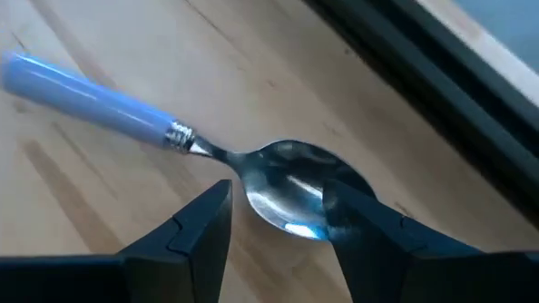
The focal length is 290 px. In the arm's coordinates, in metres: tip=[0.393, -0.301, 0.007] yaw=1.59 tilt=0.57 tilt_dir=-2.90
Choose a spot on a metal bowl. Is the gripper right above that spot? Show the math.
Metal bowl: at (289, 187)
Where the gripper would land: (282, 191)
Offset right in the picture ≈ 0.003 m
Offset up in the picture ≈ 0.001 m
Picture right, in the arm's axes = (cos(yaw), sin(yaw)) = (cos(1.59), sin(1.59)) = (-0.019, 1.000)
Picture up, in the arm's axes = (-sin(yaw), cos(yaw)) = (-1.000, -0.019)
Move = offset right · picture right + offset up · picture up = 0.003 · (-0.019, 1.000) + 0.001 · (-1.000, -0.019) = (-0.001, 0.003) m
Goal = tip + move = (0.393, -0.301) + (-0.001, 0.003) = (0.392, -0.298) m
Length of the move = √((-0.001)² + 0.003²) = 0.003 m
Lined up (within 0.02 m)? 0.003 < 0.02, so yes
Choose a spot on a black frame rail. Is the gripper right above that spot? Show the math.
Black frame rail: at (430, 76)
Where the gripper would land: (282, 191)
Offset right in the picture ≈ 0.053 m
Offset up in the picture ≈ 0.038 m
Picture right, in the arm's axes = (cos(yaw), sin(yaw)) = (cos(1.59), sin(1.59)) = (-0.019, 1.000)
Picture up, in the arm's axes = (-sin(yaw), cos(yaw)) = (-1.000, -0.019)
Move = offset right · picture right + offset up · picture up = 0.053 · (-0.019, 1.000) + 0.038 · (-1.000, -0.019) = (-0.039, 0.052) m
Goal = tip + move = (0.393, -0.301) + (-0.039, 0.052) = (0.354, -0.249) m
Length of the move = √((-0.039)² + 0.052²) = 0.065 m
Lined up (within 0.02 m)? 0.065 ≥ 0.02, so no
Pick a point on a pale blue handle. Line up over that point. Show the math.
Pale blue handle: at (85, 99)
Where the gripper would land: (282, 191)
Offset right in the picture ≈ -0.078 m
Offset up in the picture ≈ 0.038 m
Picture right, in the arm's axes = (cos(yaw), sin(yaw)) = (cos(1.59), sin(1.59)) = (-0.019, 1.000)
Picture up, in the arm's axes = (-sin(yaw), cos(yaw)) = (-1.000, -0.019)
Move = offset right · picture right + offset up · picture up = -0.078 · (-0.019, 1.000) + 0.038 · (-1.000, -0.019) = (-0.037, -0.079) m
Goal = tip + move = (0.393, -0.301) + (-0.037, -0.079) = (0.356, -0.380) m
Length of the move = √((-0.037)² + (-0.079)²) = 0.087 m
Already lined up (within 0.02 m)? 0.087 ≥ 0.02, so no
